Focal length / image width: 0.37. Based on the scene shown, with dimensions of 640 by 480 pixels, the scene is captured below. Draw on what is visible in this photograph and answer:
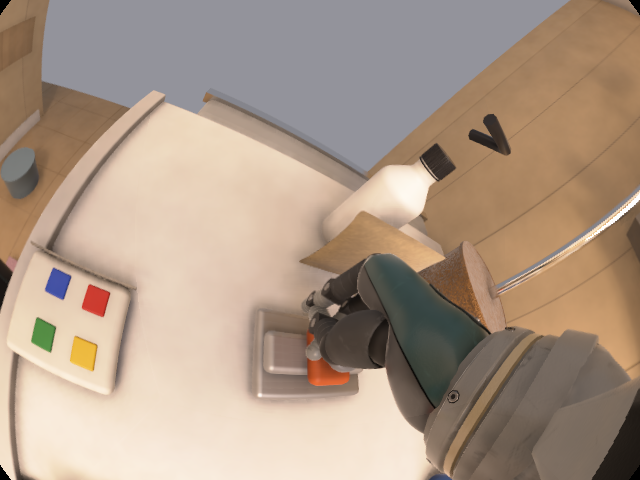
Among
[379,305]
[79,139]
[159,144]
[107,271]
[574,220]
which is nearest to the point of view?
[379,305]

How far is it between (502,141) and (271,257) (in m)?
0.303

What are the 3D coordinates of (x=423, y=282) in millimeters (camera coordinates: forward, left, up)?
(104, -49, -20)

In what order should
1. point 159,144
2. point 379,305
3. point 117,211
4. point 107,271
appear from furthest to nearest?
point 159,144 > point 117,211 > point 107,271 > point 379,305

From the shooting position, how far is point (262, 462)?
15.5 centimetres

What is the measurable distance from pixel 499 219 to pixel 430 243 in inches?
11.82

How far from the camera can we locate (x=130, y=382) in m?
0.131

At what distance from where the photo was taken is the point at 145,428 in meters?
0.115

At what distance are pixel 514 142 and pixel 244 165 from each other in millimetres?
954

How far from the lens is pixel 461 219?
79.1 centimetres

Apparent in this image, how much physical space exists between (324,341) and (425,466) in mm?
396

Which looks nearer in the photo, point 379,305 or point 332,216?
point 379,305

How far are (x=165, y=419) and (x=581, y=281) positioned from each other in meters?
0.897

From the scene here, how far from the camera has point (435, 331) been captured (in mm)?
69

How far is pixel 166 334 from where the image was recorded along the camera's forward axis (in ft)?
0.577

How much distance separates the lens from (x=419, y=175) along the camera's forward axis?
275mm

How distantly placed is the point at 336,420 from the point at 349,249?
212mm

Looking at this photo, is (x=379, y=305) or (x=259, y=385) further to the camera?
(x=259, y=385)

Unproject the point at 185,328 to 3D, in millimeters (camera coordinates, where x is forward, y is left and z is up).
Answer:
(191, 130, -85)

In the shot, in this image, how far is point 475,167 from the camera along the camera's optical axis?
2.567ft

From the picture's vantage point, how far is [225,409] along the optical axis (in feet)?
0.560

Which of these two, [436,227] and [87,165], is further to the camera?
[436,227]

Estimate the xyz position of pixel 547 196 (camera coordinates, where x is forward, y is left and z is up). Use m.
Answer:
(0.504, -0.742, 0.142)
